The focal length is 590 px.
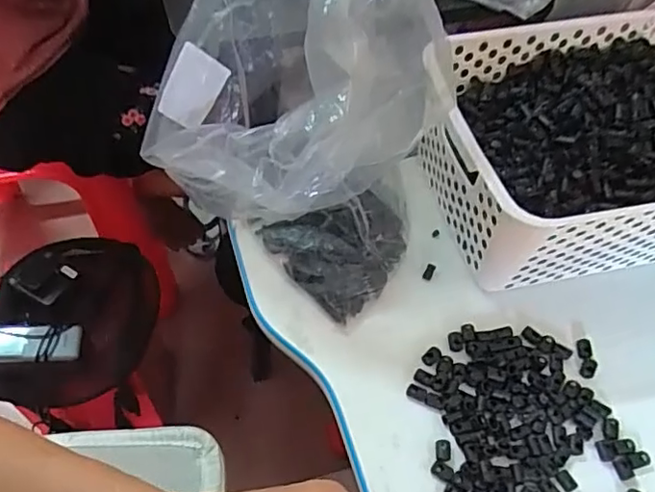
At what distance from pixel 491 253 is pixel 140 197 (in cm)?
71.9

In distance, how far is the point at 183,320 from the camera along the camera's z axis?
1174mm

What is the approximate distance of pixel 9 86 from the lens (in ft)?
2.42

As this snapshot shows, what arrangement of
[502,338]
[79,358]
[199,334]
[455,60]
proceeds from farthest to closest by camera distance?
1. [199,334]
2. [79,358]
3. [455,60]
4. [502,338]

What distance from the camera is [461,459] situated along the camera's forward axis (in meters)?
0.42

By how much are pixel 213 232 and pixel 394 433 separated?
95.3cm

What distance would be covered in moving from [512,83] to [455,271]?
0.19 meters

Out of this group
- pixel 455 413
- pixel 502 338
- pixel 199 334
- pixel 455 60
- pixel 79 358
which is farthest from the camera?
pixel 199 334

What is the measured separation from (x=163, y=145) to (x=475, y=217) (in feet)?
0.87

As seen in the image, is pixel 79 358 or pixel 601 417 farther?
pixel 79 358

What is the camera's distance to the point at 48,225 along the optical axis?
1341mm

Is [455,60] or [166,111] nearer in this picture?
[166,111]

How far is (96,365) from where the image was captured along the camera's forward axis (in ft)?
2.48

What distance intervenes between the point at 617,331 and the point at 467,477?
7.65 inches

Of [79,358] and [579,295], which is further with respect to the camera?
[79,358]

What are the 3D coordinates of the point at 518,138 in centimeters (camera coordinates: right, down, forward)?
(16.1, -8.7, 54.0)

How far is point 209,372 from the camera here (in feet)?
3.80

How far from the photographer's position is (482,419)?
1.457ft

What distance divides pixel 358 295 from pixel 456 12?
30.5cm

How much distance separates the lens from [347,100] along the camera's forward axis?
1.302 feet

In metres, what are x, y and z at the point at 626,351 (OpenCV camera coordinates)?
(0.244, 0.091, 0.505)

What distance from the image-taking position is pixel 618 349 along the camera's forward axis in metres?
0.50

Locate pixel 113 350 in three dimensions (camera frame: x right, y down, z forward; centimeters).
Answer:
(-28.8, 14.3, 75.9)
